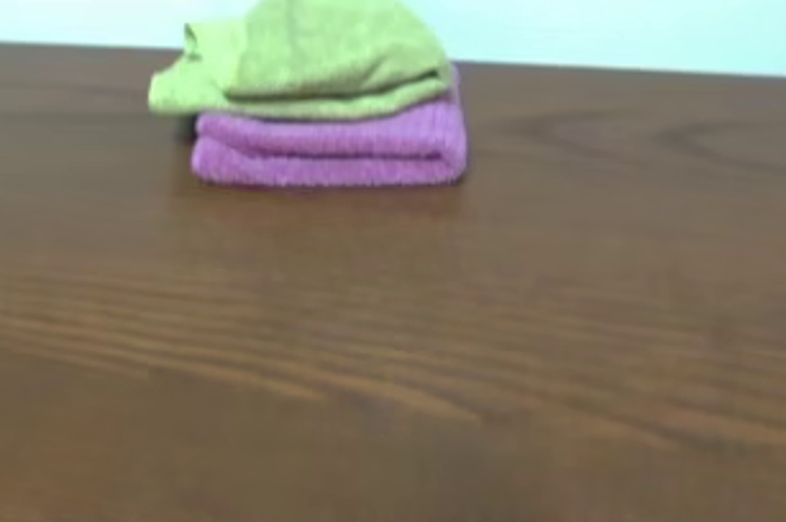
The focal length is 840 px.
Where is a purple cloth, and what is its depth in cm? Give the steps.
Position in the image: (400, 149)
Opposite edges: (192, 152), (463, 139)
Span in pixels = √((463 - 192)² + (152 - 139)²) = 271 px
Real span ≈ 14.6 cm
Distance from the camera = focal length × real span / span in pixels = 840 × 14.6 / 271 = 45.3 cm
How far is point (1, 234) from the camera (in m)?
0.443
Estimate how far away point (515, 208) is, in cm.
43.5
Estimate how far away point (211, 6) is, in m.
0.626
